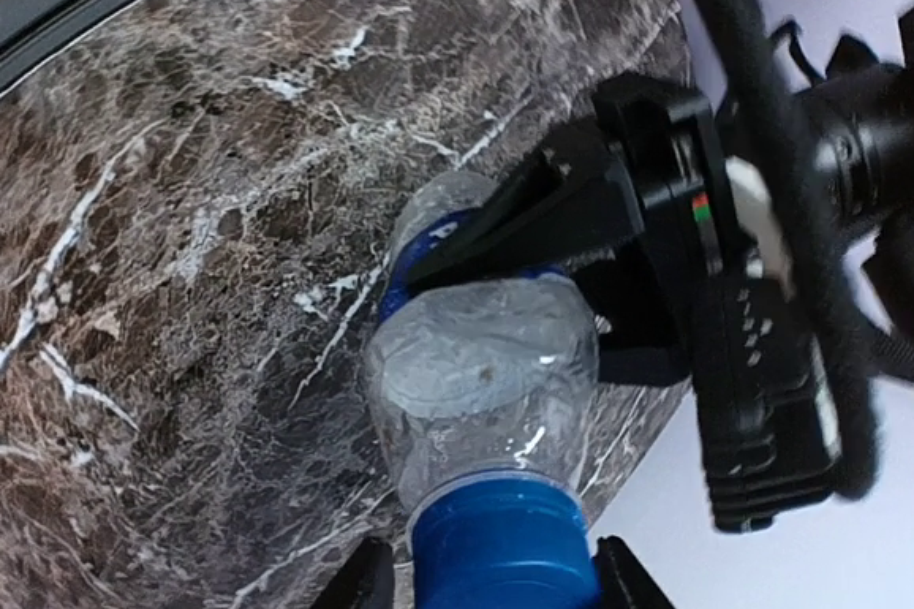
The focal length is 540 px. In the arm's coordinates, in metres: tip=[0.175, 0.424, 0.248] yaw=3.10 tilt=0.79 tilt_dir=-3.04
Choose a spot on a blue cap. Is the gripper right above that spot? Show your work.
Blue cap: at (508, 587)
Where the gripper would land: (178, 283)
Error right in the picture ≈ -0.011 m, after correcting for the viewing angle (in raw pixels, the point is right of the landing spot)
Error up in the picture ≈ 0.016 m, after correcting for the viewing angle (in raw pixels, the point is below the landing spot)
Picture right, in the arm's axes = (cos(yaw), sin(yaw)) = (cos(3.10), sin(3.10)) = (-0.999, 0.042)
Picture up, in the arm's axes = (-sin(yaw), cos(yaw)) = (-0.042, -0.999)
Move = error right × picture right + error up × picture up = -0.011 × (-0.999, 0.042) + 0.016 × (-0.042, -0.999) = (0.010, -0.016) m
New position = tip + move = (0.175, 0.424) + (0.010, -0.016) = (0.185, 0.408) m
Distance to move = √(0.010² + (-0.016)²) = 0.019 m
Lined up (within 0.02 m)? 0.019 < 0.02, so yes
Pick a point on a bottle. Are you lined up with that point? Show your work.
Bottle: at (483, 366)
Where the gripper would land: (178, 283)
Error right in the picture ≈ 0.024 m
Error up in the picture ≈ 0.024 m, after correcting for the viewing angle (in raw pixels, the point is below the landing spot)
Picture right, in the arm's axes = (cos(yaw), sin(yaw)) = (cos(3.10), sin(3.10)) = (-0.999, 0.042)
Picture up, in the arm's axes = (-sin(yaw), cos(yaw)) = (-0.042, -0.999)
Move = error right × picture right + error up × picture up = 0.024 × (-0.999, 0.042) + 0.024 × (-0.042, -0.999) = (-0.025, -0.023) m
New position = tip + move = (0.175, 0.424) + (-0.025, -0.023) = (0.150, 0.401) m
Distance to move = √((-0.025)² + (-0.023)²) = 0.034 m
Lined up (within 0.02 m)? 0.034 ≥ 0.02, so no
